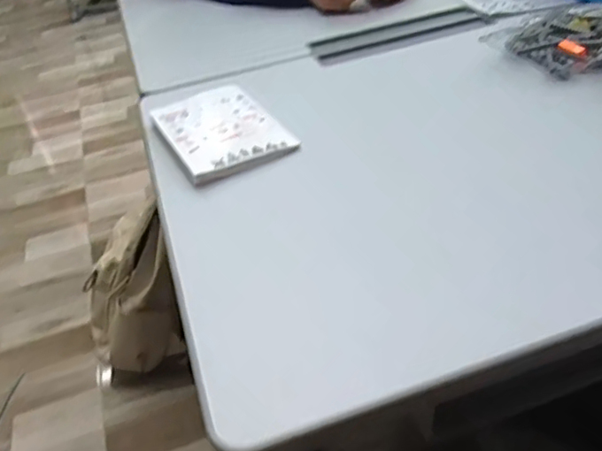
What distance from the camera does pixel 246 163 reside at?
531 millimetres

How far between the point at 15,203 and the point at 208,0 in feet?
3.286

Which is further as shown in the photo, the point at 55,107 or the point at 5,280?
the point at 55,107

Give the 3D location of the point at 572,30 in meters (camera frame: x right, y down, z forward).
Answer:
(0.304, -0.219, 0.636)

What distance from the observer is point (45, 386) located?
1.133 meters

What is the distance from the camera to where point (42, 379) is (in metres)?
1.140

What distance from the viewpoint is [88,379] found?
1147mm

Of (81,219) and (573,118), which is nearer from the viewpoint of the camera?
(573,118)

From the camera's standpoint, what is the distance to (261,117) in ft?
1.890

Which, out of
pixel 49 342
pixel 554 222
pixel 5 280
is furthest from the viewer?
pixel 5 280

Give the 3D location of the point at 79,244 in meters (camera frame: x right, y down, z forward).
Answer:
(-0.559, 0.048, 1.429)

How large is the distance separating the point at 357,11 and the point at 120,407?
814 mm

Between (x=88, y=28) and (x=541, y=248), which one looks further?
(x=88, y=28)

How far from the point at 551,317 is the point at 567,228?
0.143 m

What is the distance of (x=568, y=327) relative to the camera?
32.21 inches

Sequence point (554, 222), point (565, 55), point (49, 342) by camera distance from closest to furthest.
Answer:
point (565, 55) → point (554, 222) → point (49, 342)

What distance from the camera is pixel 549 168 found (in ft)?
2.347

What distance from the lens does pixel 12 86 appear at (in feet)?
7.087

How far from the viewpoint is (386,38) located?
29.38 inches

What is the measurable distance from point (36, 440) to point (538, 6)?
1.088m

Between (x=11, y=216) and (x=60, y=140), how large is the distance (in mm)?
359

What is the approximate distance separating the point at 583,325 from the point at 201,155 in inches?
24.01

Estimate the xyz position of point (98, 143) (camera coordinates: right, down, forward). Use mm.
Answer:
(-634, -257, 1776)
